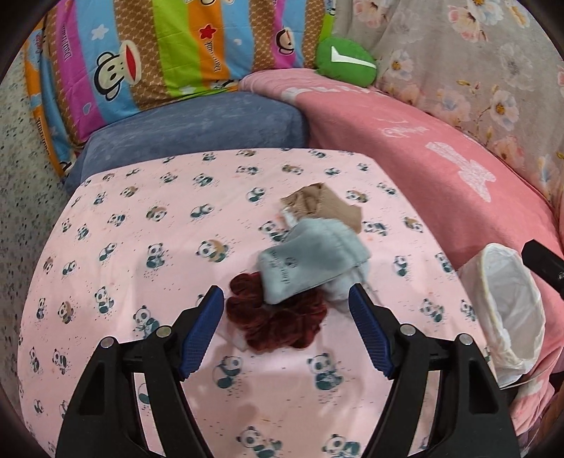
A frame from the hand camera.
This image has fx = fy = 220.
Operator: For pixel x=259, y=69 and the panda-print cloth at x=140, y=225, how much farther from the camera is the first?
Robot: 54.0 cm
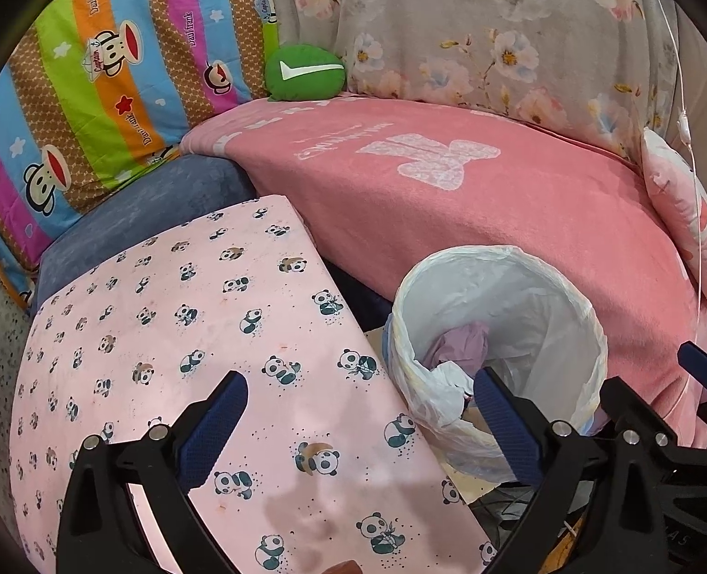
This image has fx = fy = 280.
Operator: For pixel x=249, y=111 and pixel x=143, y=425, how much farther from the camera is the first?
Robot: 68.7 cm
